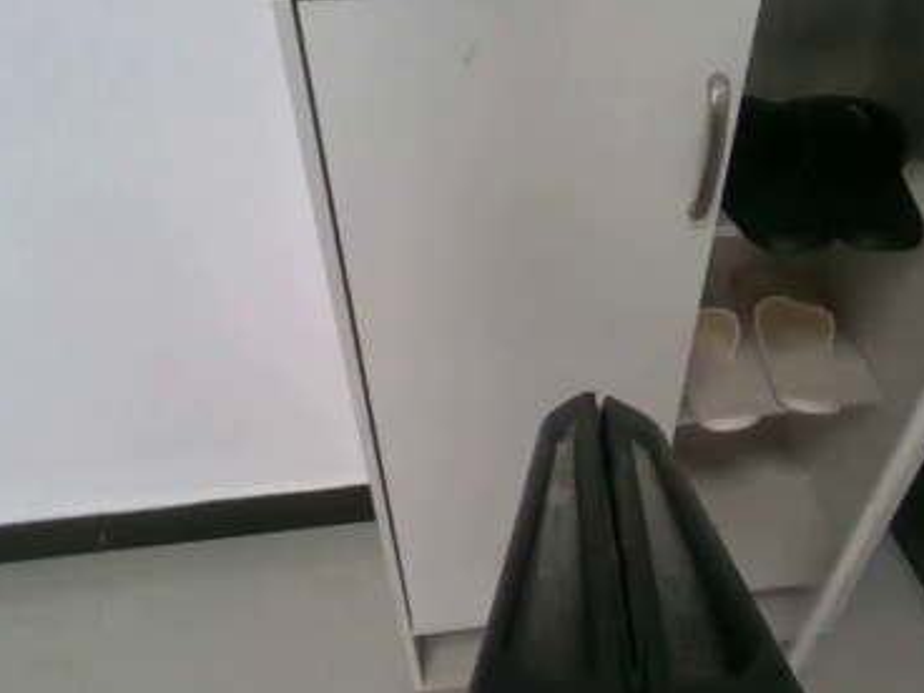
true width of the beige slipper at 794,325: 8.5 cm
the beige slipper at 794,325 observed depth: 97.0 cm
